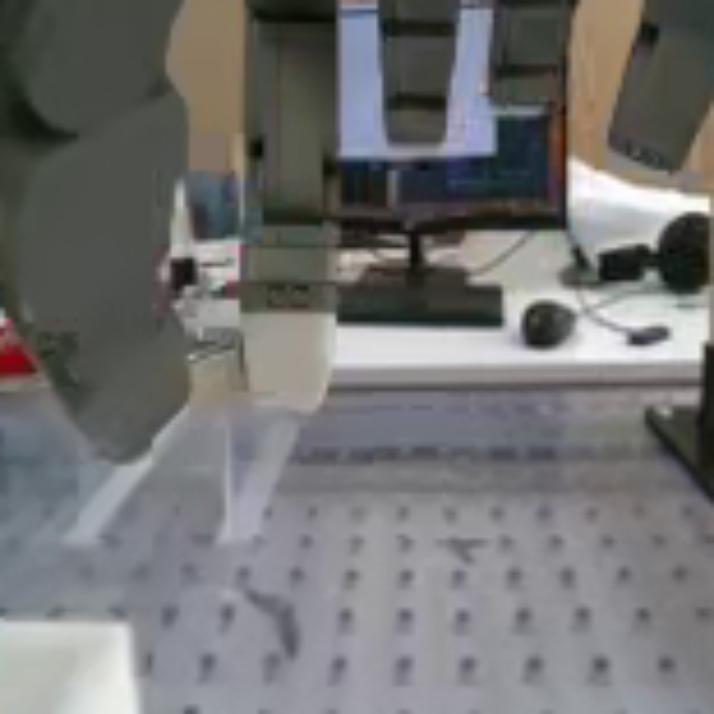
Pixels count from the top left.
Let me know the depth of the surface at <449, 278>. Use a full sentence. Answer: The estimated depth of the surface at <449, 278> from the camera is 109.1 centimetres.
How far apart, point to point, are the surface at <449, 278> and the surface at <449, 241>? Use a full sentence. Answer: The 3D distance between the surface at <449, 278> and the surface at <449, 241> comes to 29.8 centimetres.
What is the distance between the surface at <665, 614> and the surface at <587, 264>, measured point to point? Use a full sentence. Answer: The 3D distance between the surface at <665, 614> and the surface at <587, 264> comes to 96.2 centimetres.
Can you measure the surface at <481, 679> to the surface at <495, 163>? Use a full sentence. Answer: The distance of the surface at <481, 679> from the surface at <495, 163> is about 91.9 centimetres.
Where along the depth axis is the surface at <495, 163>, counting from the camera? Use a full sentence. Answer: Measured from the camera, the surface at <495, 163> is 106.4 centimetres away.
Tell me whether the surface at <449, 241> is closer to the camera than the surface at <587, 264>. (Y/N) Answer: N
